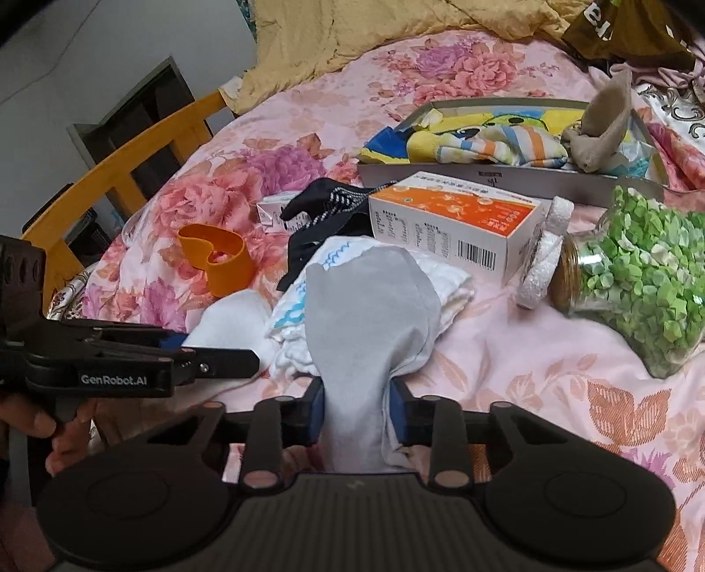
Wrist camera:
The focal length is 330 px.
distance camera to the surface at [532, 125] = 0.38 meters
the surface at [269, 337] camera depth = 0.21 meters
distance camera to the surface at [541, 104] = 0.38 meters
relative depth the surface at [473, 338] wrt the surface at [125, 369] = 0.07 meters
the surface at [402, 82] camera distance = 0.59 meters
depth to the surface at [157, 260] = 0.29 meters
Distance (the surface at [532, 125], the surface at [269, 337]) = 0.46 meters
